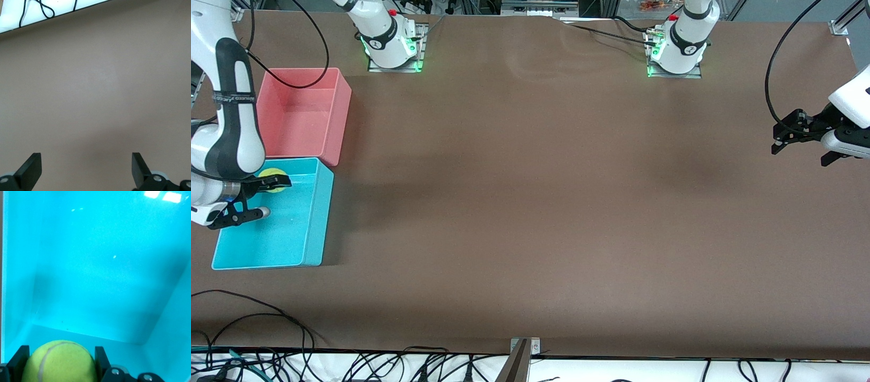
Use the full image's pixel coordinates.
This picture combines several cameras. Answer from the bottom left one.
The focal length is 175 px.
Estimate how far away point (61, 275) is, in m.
0.278
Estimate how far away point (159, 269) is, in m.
0.270
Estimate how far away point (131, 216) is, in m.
0.238
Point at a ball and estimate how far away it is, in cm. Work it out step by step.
Location: (60, 369)
Opposite edges: (24, 369), (95, 369)
Apparent span = 95 - 24 = 71 px
Real span ~ 5.5 cm
Distance = focal length * real span / apparent span = 175 * 5.5 / 71 = 13.6 cm
